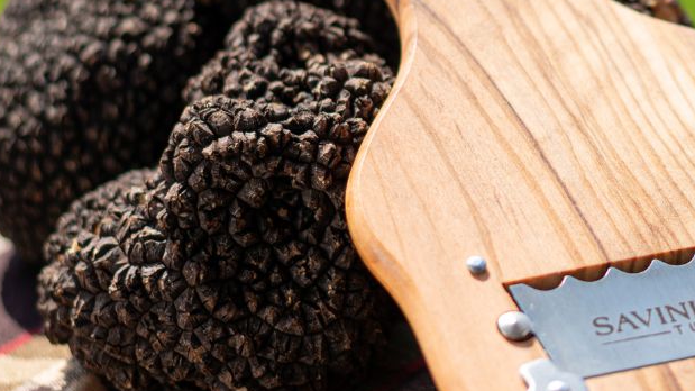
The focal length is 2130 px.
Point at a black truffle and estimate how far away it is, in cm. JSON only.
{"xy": [128, 23], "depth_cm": 44.7}
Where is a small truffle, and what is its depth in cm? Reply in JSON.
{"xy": [232, 226], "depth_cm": 39.5}
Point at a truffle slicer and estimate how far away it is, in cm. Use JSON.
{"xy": [631, 241], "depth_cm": 38.3}
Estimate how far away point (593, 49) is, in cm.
42.2
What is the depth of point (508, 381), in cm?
36.1
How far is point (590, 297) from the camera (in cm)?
37.4
